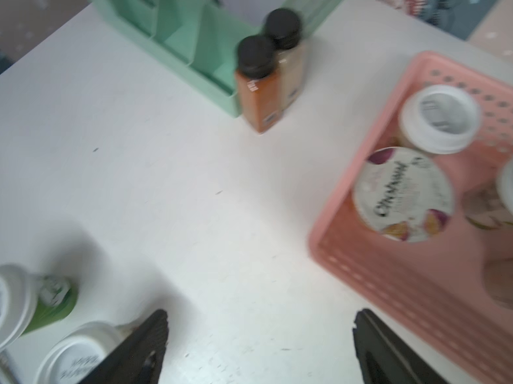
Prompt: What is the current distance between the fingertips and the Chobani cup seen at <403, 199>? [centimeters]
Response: 19.8 cm

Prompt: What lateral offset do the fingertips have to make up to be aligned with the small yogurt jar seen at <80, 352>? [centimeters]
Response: left by 15.2 cm

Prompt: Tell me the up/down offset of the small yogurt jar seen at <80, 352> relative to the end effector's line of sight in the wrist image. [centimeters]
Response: down by 10.5 cm

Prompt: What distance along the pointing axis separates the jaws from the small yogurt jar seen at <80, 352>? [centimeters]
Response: 4.6 cm

